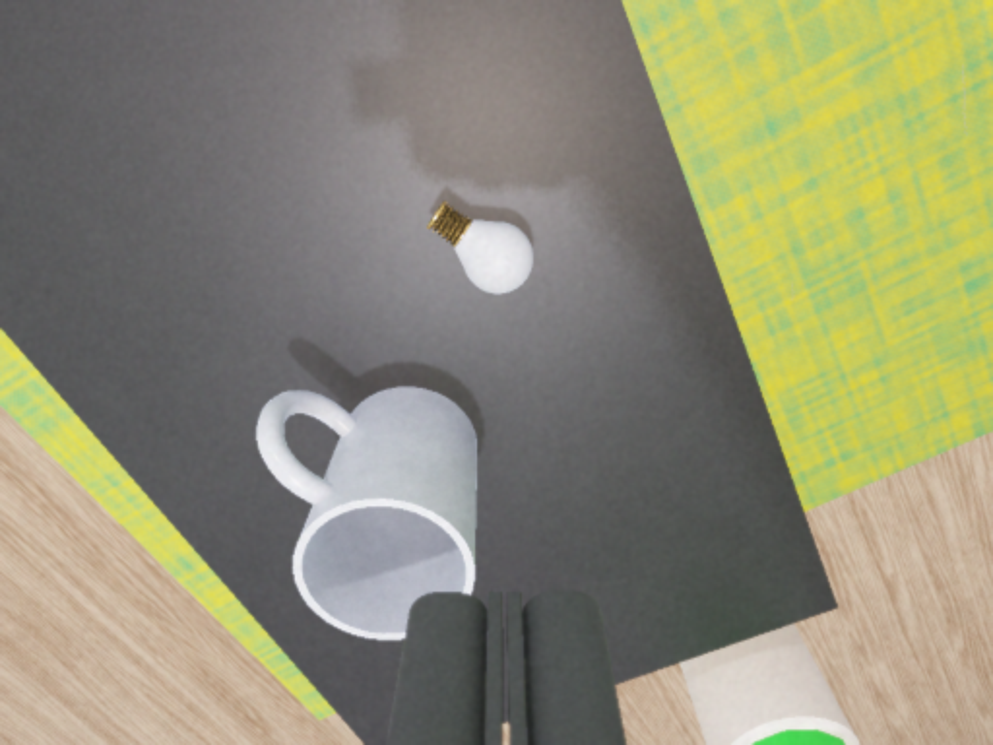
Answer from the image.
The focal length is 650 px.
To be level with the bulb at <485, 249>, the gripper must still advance 17 cm.
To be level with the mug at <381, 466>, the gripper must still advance 13 cm.
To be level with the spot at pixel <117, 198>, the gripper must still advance 20 cm.
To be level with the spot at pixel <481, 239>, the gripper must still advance 17 cm.
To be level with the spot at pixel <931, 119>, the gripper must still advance 20 cm.
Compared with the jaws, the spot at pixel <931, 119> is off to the right.
